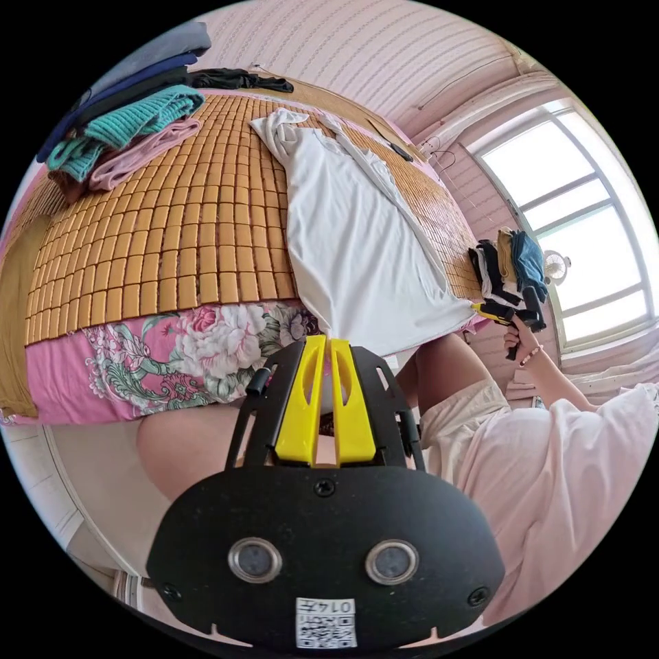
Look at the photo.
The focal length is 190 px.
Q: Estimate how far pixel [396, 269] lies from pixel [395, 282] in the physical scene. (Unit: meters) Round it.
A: 0.03 meters
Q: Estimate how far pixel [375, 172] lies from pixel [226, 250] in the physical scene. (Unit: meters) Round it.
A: 0.49 meters
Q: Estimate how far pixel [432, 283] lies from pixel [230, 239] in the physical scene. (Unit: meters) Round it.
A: 0.43 meters
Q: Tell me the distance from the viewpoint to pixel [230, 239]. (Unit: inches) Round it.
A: Maybe 8 inches.
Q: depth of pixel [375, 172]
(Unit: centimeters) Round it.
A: Roughly 43 centimeters.
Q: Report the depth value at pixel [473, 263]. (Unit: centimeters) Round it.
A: That's 69 centimeters.
